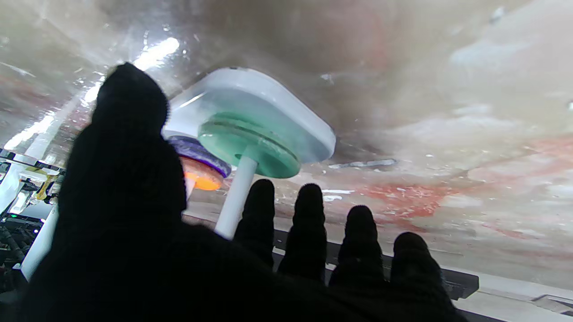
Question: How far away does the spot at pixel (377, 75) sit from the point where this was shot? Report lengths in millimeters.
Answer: 82 millimeters

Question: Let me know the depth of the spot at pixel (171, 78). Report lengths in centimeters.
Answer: 11.8 centimeters

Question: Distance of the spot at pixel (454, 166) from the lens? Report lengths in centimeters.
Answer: 13.2 centimeters

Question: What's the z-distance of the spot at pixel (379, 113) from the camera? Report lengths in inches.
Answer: 4.1 inches

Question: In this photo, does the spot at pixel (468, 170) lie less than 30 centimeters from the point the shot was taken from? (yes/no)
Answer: yes

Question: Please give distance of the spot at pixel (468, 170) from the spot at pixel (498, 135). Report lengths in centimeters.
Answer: 3.7 centimeters

